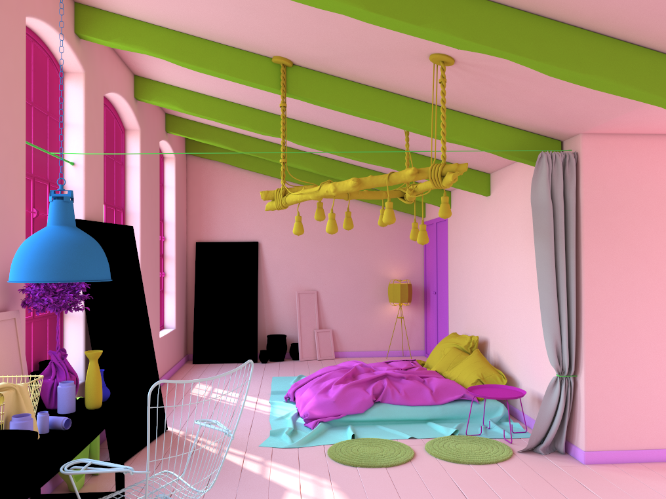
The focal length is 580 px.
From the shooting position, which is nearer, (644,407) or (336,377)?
(644,407)

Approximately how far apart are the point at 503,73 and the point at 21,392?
12.5ft

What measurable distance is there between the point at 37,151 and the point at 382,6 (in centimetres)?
324

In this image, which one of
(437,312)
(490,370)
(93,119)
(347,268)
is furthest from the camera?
(347,268)

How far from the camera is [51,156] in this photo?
521 cm

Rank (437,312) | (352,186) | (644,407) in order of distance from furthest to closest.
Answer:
(437,312) > (644,407) > (352,186)

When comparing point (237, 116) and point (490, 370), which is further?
point (237, 116)

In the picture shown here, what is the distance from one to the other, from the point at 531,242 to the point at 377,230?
5.04 meters

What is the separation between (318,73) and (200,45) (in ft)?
3.56

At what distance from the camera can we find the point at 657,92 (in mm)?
3455

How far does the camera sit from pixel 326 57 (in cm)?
497

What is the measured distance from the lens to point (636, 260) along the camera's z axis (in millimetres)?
5190

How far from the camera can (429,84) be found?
496cm

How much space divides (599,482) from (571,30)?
349cm

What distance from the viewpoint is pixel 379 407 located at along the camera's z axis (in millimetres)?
6447

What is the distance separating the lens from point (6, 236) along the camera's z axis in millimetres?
3911

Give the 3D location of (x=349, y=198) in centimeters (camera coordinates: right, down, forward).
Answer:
(15, -48, 541)

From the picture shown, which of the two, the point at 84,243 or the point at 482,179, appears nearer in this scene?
the point at 84,243

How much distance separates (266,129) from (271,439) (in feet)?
12.2

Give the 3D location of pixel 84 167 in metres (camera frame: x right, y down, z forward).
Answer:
(-2.32, -0.76, 5.44)

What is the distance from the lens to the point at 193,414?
6.86 m

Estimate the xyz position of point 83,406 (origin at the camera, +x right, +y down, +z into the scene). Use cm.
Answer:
(-172, 108, 399)

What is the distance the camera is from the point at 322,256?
434 inches
